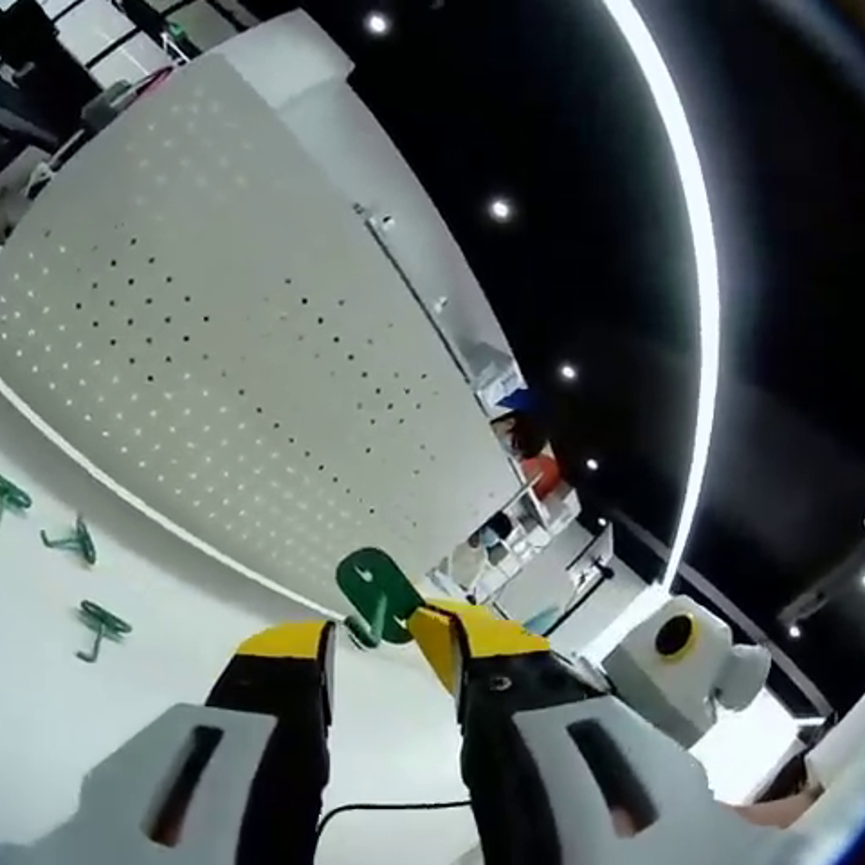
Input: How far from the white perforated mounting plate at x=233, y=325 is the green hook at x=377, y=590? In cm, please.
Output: 27.8
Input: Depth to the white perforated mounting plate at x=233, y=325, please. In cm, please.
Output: 31.8
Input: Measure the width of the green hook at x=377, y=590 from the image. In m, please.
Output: 0.027
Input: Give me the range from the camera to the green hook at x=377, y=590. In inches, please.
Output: 5.5
